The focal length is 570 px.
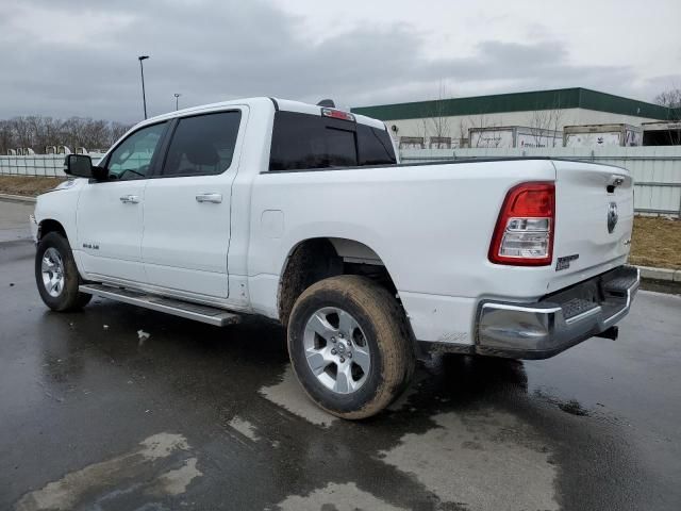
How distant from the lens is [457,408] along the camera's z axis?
12.6 ft

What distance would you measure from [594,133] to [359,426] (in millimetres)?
22786

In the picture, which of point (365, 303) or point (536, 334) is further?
point (365, 303)

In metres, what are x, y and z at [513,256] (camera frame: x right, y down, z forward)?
(0.87, 0.00, 2.85)

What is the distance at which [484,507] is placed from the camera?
8.89 feet

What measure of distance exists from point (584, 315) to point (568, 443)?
797 millimetres

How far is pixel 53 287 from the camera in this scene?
621 cm

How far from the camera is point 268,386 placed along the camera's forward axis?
419 cm

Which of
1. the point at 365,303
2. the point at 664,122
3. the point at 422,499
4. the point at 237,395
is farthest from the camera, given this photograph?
the point at 664,122

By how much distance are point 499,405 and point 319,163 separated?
2268 millimetres

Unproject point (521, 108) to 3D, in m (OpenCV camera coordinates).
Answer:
(15.21, -12.36, 47.41)

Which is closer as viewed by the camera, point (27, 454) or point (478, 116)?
point (27, 454)

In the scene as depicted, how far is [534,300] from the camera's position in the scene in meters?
2.88

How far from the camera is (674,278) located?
7.91 m

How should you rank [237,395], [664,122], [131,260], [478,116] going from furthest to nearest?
[478,116]
[664,122]
[131,260]
[237,395]

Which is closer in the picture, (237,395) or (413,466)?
(413,466)

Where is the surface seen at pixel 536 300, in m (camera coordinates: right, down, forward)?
(1.00, 0.23, 2.89)

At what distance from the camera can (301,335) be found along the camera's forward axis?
372cm

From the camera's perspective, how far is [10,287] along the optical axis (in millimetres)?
7551

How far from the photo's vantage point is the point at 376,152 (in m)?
5.24

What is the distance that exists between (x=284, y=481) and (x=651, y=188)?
13.5 m

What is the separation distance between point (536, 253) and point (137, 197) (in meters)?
3.48

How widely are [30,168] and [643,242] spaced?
3913 cm
